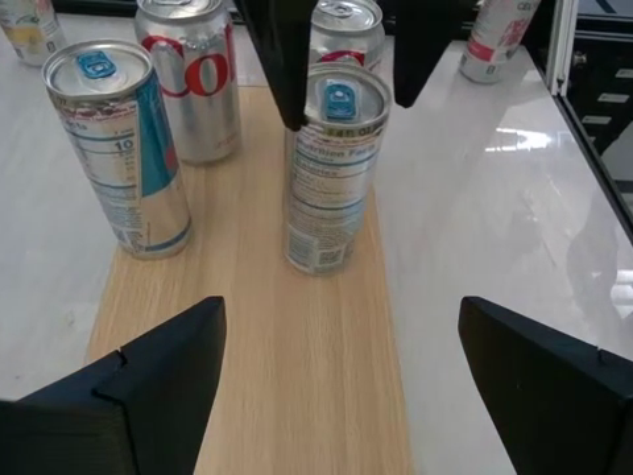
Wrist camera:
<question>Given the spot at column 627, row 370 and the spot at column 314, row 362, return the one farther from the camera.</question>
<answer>the spot at column 314, row 362</answer>
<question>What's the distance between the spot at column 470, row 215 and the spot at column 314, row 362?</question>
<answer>roughly 23.1 cm</answer>
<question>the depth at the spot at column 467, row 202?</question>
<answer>roughly 43.8 cm</answer>
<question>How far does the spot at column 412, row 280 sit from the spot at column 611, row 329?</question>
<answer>roughly 17.6 cm</answer>
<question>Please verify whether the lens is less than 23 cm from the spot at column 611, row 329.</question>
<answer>nope</answer>
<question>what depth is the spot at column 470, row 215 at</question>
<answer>roughly 42.7 cm</answer>
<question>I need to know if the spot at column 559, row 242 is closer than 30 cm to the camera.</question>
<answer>nope</answer>
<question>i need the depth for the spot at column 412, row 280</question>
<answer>roughly 37.8 cm</answer>
